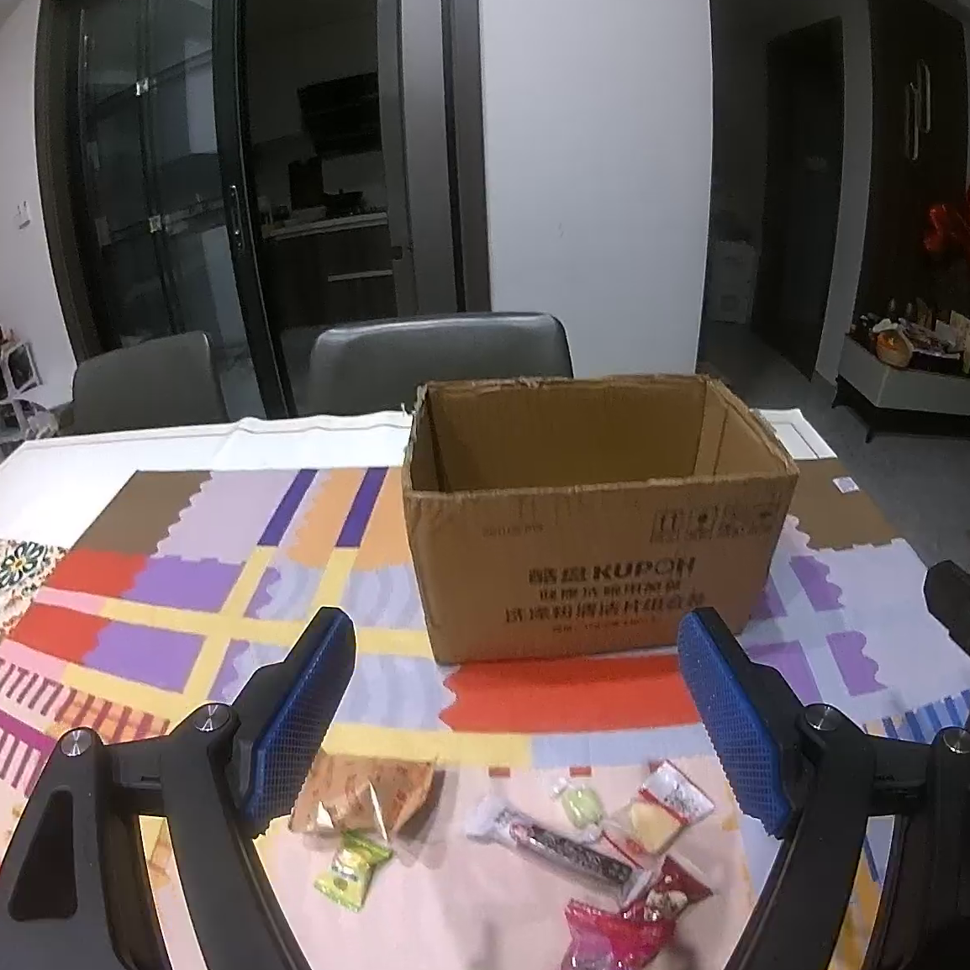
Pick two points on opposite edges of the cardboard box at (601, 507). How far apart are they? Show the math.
Physical size ≈ 20.4 cm
Opposite edges: (595, 380), (608, 650)
Size in the image = √((608 − 595)² + (650 − 380)²) = 270 px
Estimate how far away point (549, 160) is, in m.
1.137
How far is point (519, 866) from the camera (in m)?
0.234
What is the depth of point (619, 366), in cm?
146.2
